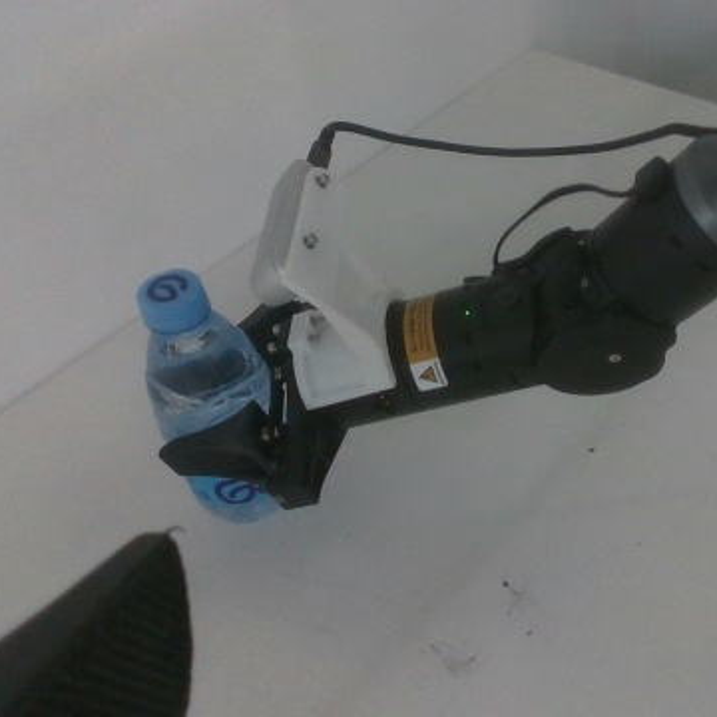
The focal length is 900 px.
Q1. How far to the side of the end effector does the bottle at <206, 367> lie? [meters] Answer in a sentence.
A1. To line the gripper up with the bottle at <206, 367>, it needs to move 0.111m left.

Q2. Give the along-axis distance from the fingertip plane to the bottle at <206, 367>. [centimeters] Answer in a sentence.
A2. Counting only the direction the gripper points, the bottle at <206, 367> is ahead of the jaw tips by 29.3cm.

